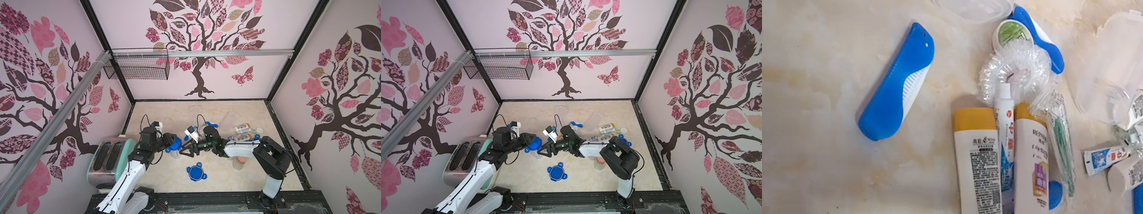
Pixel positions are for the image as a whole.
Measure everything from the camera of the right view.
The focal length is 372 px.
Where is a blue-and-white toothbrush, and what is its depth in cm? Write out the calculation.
Location: (895, 82)
Opposite edges: (867, 137), (930, 35)
Size in pixels = sqrt((930 - 867)^2 + (137 - 35)^2) = 120 px
Actual size ≈ 9.6 cm
Distance from the camera = focal length * actual size / size in pixels = 372 * 9.6 / 120 = 29.8 cm
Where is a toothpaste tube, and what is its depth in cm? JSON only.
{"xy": [1105, 159], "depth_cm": 48.6}
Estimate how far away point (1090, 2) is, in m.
0.561
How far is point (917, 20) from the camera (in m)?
0.317
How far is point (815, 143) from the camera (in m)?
0.239
